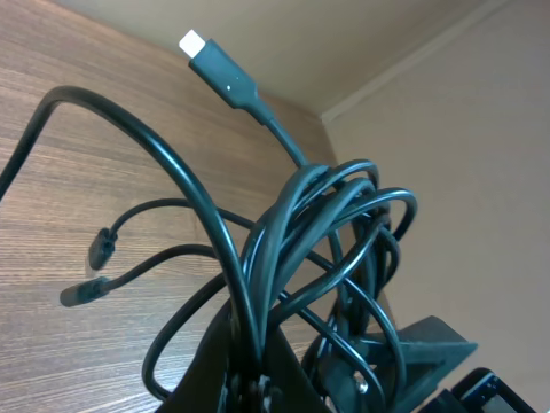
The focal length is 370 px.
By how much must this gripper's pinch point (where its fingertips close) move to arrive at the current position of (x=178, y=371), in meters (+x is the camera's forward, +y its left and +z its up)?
(0.305, 0.099, -0.147)

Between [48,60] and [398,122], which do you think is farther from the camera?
[398,122]

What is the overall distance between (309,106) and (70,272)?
2.283 ft

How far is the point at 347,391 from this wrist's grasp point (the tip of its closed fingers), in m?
0.063

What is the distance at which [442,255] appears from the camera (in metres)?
0.757

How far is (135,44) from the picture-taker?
567 millimetres

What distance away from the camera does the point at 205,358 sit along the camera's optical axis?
0.070 meters

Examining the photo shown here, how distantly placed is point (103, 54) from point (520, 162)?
0.715m

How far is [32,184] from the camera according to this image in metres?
0.364

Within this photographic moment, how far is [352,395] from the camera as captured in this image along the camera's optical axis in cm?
13.8

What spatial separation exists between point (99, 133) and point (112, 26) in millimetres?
208

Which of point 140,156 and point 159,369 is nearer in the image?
point 159,369

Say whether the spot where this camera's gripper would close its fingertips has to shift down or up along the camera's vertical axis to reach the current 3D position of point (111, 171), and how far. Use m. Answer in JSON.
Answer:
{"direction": "up", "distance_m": 0.077}

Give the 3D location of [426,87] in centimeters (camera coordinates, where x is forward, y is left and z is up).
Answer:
(80.5, -31.9, 25.1)

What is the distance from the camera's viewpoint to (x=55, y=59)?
44.6 centimetres

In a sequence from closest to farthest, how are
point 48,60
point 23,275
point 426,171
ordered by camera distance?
point 23,275, point 48,60, point 426,171

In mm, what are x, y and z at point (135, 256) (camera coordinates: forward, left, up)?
(419, 161, -58)

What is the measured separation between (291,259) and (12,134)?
402mm

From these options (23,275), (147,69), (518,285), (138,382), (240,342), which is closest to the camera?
(240,342)

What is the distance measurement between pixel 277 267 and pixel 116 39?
0.571m

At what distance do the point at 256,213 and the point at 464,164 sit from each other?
0.431 m

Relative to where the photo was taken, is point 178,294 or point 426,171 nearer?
point 178,294

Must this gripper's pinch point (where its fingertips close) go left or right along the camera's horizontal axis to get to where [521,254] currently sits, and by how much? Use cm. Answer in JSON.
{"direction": "right", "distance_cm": 43.8}

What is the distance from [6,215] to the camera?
334mm

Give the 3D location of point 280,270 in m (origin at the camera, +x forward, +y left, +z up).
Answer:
(0.094, -0.001, -0.016)

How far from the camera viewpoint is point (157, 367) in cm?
38.3

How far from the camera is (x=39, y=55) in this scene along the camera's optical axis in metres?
0.432
